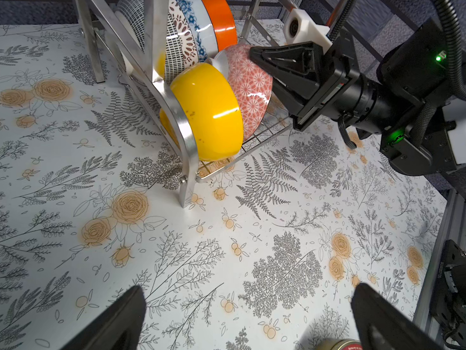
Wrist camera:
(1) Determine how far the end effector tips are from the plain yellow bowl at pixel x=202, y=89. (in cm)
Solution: 18.4 cm
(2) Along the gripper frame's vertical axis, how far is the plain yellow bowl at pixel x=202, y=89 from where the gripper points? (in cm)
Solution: 6.0 cm up
